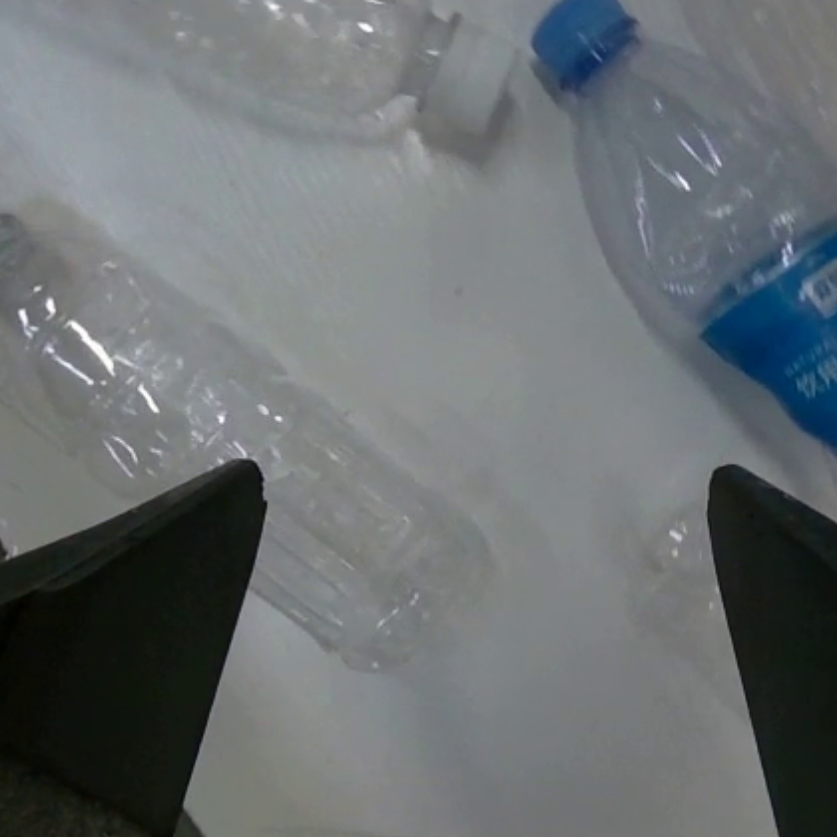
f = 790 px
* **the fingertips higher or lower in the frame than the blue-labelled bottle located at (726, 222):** lower
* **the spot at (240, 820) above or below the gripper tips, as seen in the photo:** below
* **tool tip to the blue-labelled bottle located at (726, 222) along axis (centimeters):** 11.6
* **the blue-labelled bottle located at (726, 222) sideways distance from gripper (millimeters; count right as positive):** 73
